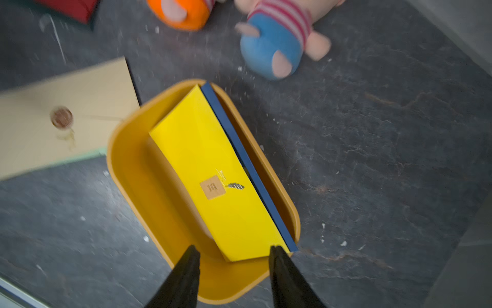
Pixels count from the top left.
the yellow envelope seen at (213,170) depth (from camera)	0.22 metres
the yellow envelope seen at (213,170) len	0.21 metres
